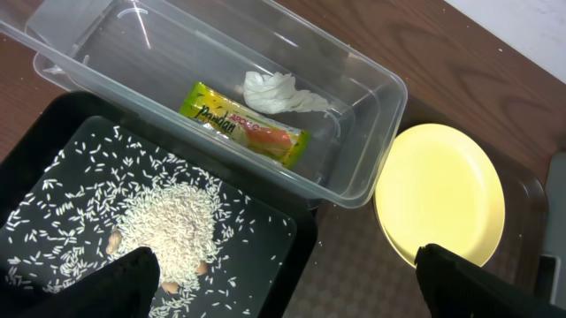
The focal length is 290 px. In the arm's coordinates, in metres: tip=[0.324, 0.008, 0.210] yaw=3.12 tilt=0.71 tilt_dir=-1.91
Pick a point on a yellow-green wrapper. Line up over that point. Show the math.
Yellow-green wrapper: pixel (278, 140)
Going straight down, the gripper lands at: (230, 233)
Gap right in the image ≈ 0.045 m
Gap up in the image ≈ 0.098 m
Image right, in the arm's axes = (cos(yaw), sin(yaw)) = (cos(3.12), sin(3.12)) = (-1.000, 0.022)
Image up, in the arm's axes = (-sin(yaw), cos(yaw)) = (-0.022, -1.000)
Move = gap right * image right + gap up * image up = 0.045 * (-1.000, 0.022) + 0.098 * (-0.022, -1.000) = (-0.047, -0.097) m
New position = tip + move = (0.324, 0.008) + (-0.047, -0.097) = (0.277, -0.089) m
Length of the move = sqrt((-0.047)^2 + (-0.097)^2) = 0.108 m
Lined up already (within 0.02 m)? 0.108 >= 0.02, so no
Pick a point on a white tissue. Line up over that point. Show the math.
White tissue: pixel (271, 96)
Going straight down, the gripper lands at: (230, 233)
Gap right in the image ≈ 0.034 m
Gap up in the image ≈ 0.142 m
Image right, in the arm's axes = (cos(yaw), sin(yaw)) = (cos(3.12), sin(3.12)) = (-1.000, 0.022)
Image up, in the arm's axes = (-sin(yaw), cos(yaw)) = (-0.022, -1.000)
Move = gap right * image right + gap up * image up = 0.034 * (-1.000, 0.022) + 0.142 * (-0.022, -1.000) = (-0.037, -0.141) m
New position = tip + move = (0.324, 0.008) + (-0.037, -0.141) = (0.287, -0.133) m
Length of the move = sqrt((-0.037)^2 + (-0.141)^2) = 0.146 m
Lined up already (within 0.02 m)? 0.146 >= 0.02, so no
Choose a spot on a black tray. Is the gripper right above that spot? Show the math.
Black tray: pixel (80, 118)
Going straight down, the gripper lands at: (230, 233)
Gap right in the image ≈ -0.152 m
Gap up in the image ≈ 0.110 m
Image right, in the arm's axes = (cos(yaw), sin(yaw)) = (cos(3.12), sin(3.12)) = (-1.000, 0.022)
Image up, in the arm's axes = (-sin(yaw), cos(yaw)) = (-0.022, -1.000)
Move = gap right * image right + gap up * image up = -0.152 * (-1.000, 0.022) + 0.110 * (-0.022, -1.000) = (0.150, -0.113) m
New position = tip + move = (0.324, 0.008) + (0.150, -0.113) = (0.474, -0.105) m
Length of the move = sqrt(0.150^2 + (-0.113)^2) = 0.188 m
Lined up (within 0.02 m)? 0.188 >= 0.02, so no
